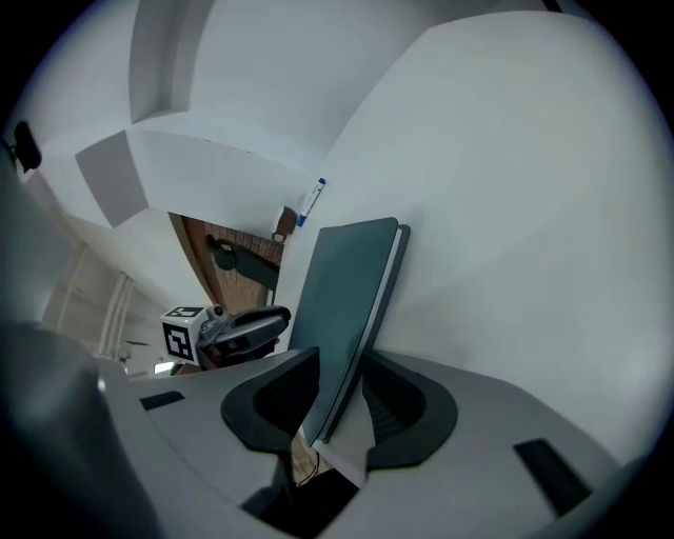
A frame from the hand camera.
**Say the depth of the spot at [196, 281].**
130.3 cm

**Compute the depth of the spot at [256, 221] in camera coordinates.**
63.2 cm

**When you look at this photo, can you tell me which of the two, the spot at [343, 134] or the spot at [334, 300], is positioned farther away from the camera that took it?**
the spot at [343, 134]

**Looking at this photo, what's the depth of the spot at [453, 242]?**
7.6 cm

